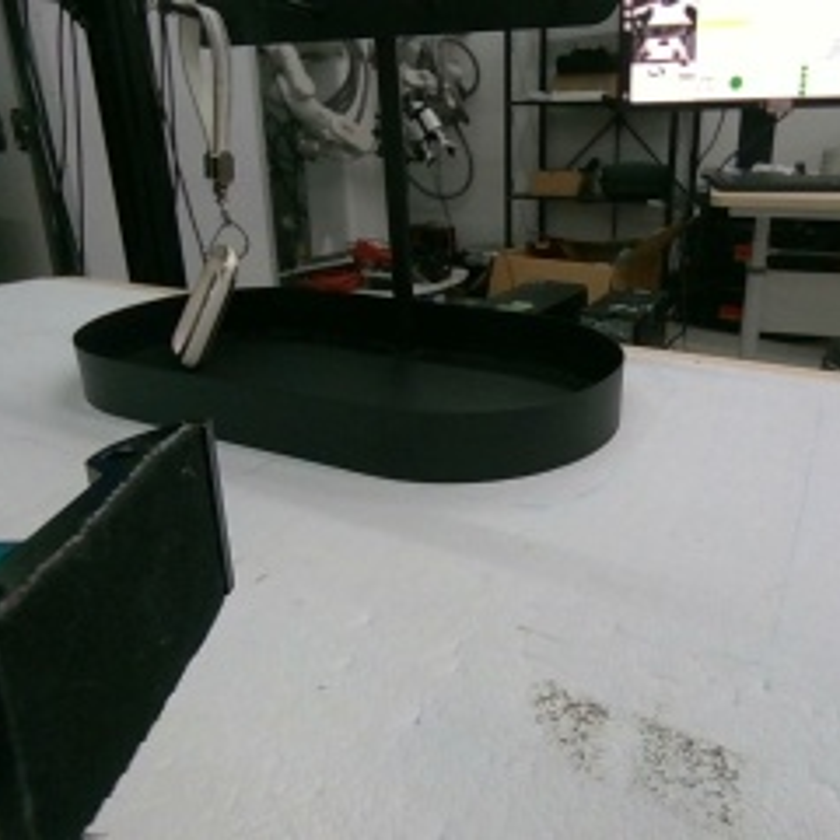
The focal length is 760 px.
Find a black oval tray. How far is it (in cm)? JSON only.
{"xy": [463, 418], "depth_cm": 28.6}
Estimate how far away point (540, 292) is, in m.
1.929
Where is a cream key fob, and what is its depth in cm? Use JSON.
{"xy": [208, 302], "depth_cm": 42.1}
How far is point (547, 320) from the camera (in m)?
0.410
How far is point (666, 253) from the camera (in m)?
2.908
